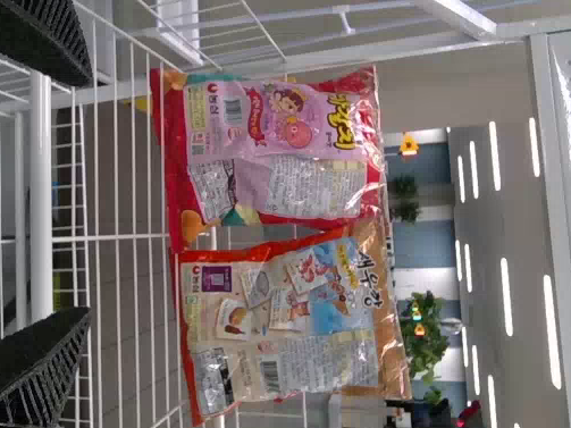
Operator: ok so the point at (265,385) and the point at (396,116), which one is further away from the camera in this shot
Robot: The point at (396,116)
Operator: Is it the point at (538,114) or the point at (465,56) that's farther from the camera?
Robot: The point at (465,56)
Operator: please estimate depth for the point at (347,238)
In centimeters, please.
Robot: 42.3cm
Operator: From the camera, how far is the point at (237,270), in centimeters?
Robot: 43.1cm
